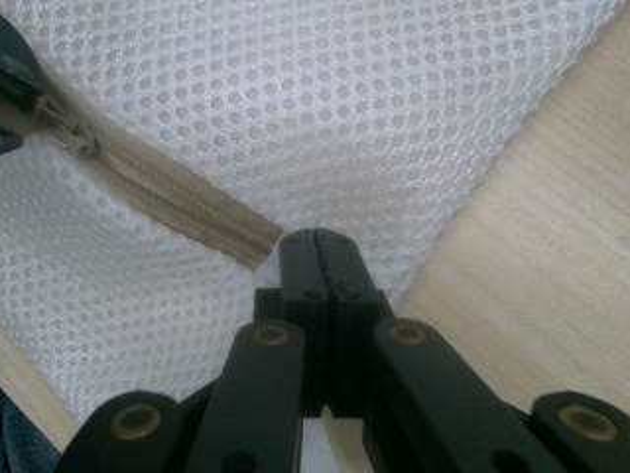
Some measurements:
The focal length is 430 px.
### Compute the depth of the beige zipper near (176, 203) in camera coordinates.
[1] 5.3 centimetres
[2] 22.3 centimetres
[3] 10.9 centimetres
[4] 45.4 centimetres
3

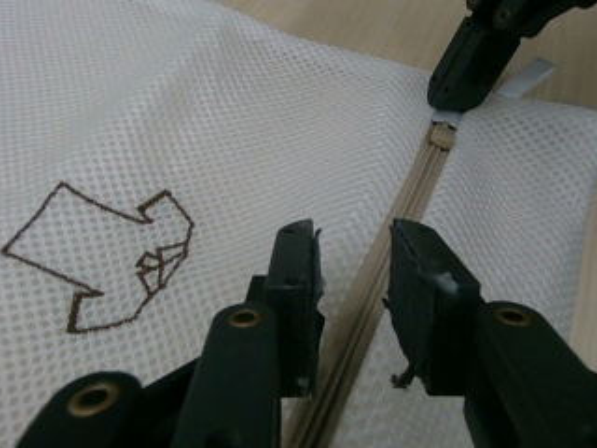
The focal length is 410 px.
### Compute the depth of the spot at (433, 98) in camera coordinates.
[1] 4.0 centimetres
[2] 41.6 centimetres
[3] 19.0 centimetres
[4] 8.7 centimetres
3

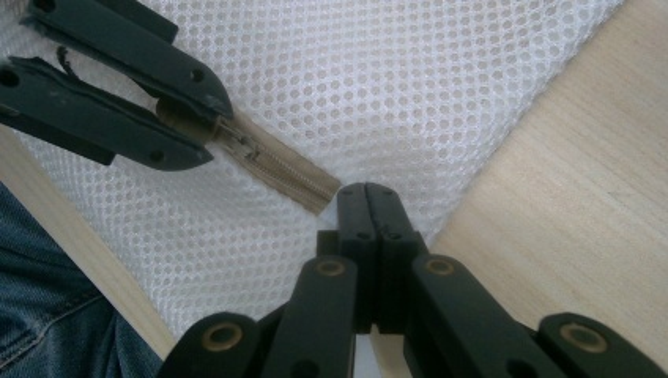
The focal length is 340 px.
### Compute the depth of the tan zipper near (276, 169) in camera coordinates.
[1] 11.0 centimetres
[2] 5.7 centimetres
1

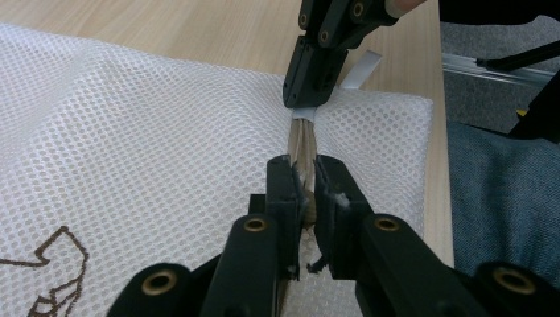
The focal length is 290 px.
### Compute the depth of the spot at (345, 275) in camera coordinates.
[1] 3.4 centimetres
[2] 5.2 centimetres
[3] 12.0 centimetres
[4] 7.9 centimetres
4

